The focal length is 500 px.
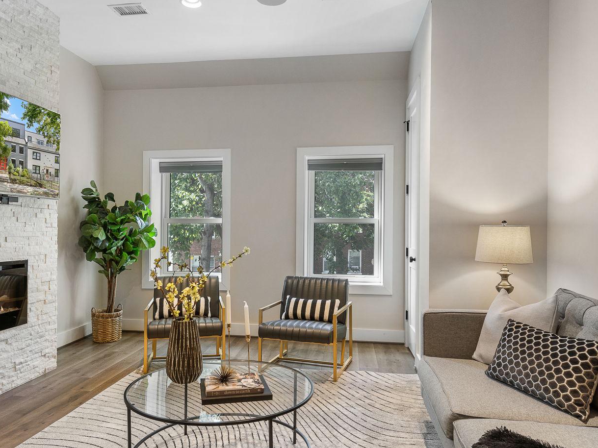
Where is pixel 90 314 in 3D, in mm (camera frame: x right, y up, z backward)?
(-2272, -977, -5361)

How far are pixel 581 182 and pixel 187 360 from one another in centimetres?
251

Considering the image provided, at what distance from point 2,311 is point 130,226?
214 centimetres

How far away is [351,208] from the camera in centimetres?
549

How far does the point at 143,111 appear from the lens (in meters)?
5.59

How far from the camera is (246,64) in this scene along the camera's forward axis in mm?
5234

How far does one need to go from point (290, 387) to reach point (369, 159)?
333cm

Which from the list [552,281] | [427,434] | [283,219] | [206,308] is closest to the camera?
[427,434]

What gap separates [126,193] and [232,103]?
62.6 inches

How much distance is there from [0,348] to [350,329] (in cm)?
271

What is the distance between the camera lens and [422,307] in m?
3.91

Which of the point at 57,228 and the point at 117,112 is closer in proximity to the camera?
the point at 57,228

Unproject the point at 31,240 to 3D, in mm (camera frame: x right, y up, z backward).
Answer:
(-2090, -129, -3822)

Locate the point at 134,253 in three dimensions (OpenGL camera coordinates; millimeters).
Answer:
(-1737, -308, -5205)

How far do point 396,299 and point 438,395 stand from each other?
2.87m

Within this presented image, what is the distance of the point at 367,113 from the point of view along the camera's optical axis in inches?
208

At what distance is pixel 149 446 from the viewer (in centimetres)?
273

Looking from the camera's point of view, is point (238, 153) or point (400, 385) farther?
point (238, 153)

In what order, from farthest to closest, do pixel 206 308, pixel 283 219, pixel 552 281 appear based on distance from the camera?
pixel 283 219, pixel 206 308, pixel 552 281

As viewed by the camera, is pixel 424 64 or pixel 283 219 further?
pixel 283 219

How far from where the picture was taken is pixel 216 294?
14.5 feet

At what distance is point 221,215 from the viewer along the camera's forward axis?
5.59 m

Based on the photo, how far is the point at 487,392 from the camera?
2352mm
